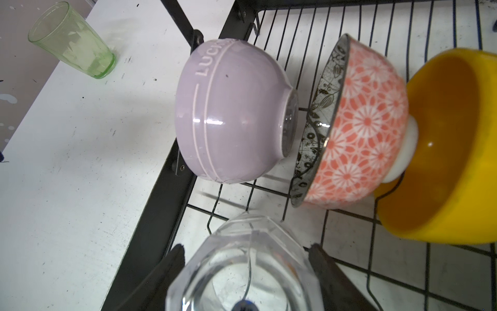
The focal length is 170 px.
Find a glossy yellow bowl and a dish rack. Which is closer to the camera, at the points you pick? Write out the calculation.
Glossy yellow bowl: at (440, 207), depth ≈ 8.1 cm
Dish rack: at (390, 282), depth ≈ 14.4 cm
Compare the depths: 8.1 < 14.4
Closer to the camera: glossy yellow bowl
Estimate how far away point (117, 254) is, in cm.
22.0
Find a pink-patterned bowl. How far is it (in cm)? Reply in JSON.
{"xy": [354, 131], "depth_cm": 8.1}
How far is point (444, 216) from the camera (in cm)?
7.9
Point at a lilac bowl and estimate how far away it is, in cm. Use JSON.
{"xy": [237, 105], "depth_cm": 10.5}
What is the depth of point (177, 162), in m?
0.158
